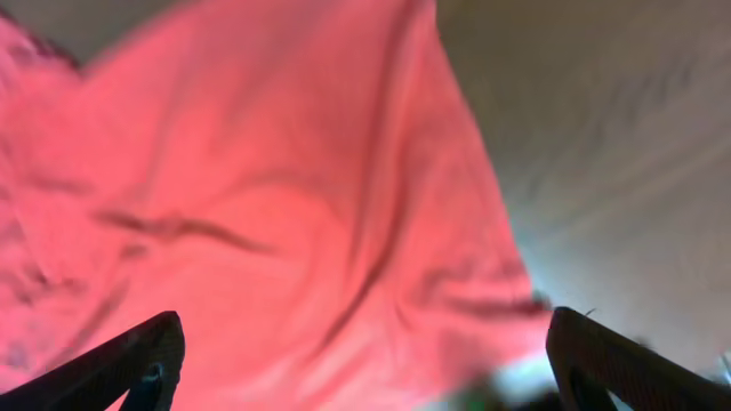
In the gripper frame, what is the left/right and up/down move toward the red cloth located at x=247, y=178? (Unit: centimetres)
11.5 cm left and 5.8 cm down.
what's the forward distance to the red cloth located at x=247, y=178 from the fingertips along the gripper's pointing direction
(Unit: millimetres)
270 mm.
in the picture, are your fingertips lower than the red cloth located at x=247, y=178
Yes.
